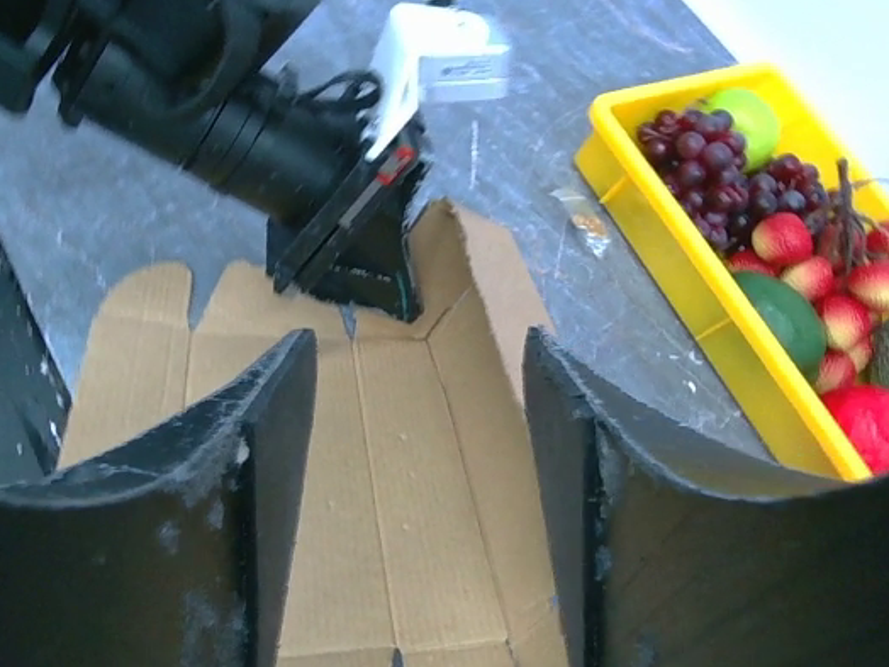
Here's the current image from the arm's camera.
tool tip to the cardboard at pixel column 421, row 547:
0.24 m.
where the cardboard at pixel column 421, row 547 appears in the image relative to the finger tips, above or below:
Below.
